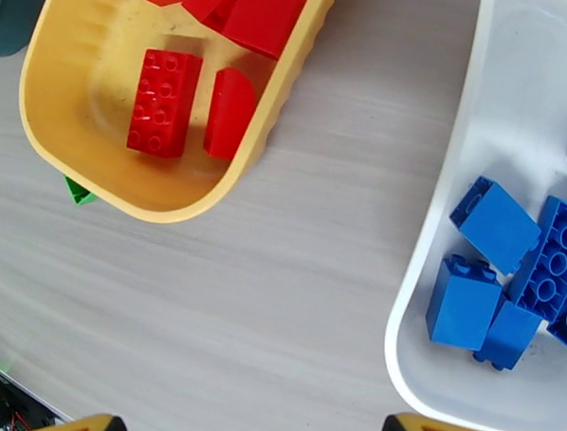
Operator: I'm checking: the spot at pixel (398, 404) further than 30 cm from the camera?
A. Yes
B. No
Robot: B. No
